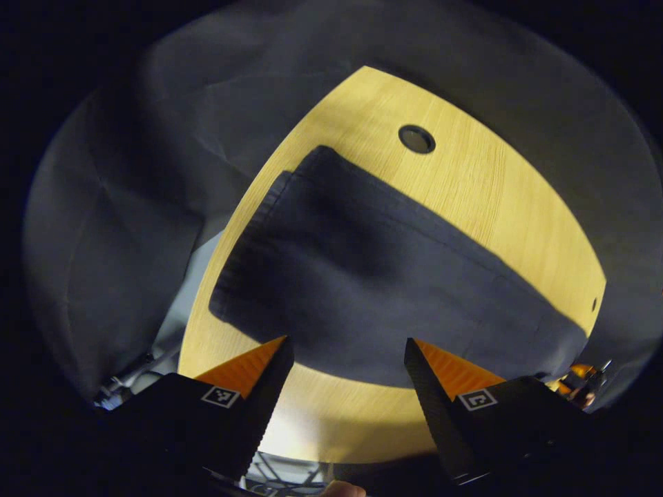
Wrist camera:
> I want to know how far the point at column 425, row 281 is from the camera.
0.245 m.
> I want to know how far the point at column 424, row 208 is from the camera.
0.255 m.
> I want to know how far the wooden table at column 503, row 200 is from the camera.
0.274 m.
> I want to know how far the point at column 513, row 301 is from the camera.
0.259 m.
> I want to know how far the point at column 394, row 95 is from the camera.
0.271 m.
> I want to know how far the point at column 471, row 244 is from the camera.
0.259 m.
